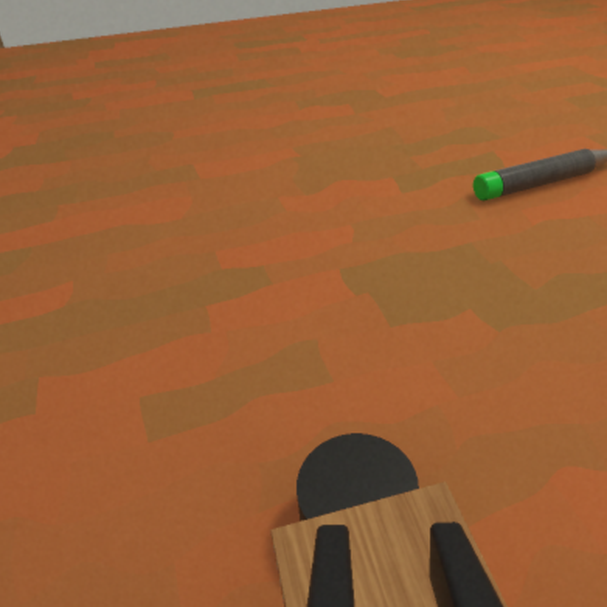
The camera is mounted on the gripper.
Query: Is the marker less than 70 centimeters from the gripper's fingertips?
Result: Yes.
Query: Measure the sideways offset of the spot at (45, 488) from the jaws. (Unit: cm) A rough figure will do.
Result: 12 centimeters left to line up with the spot at (45, 488).
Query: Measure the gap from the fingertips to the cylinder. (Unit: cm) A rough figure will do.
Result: The fingertips are 9 centimeters from the cylinder.
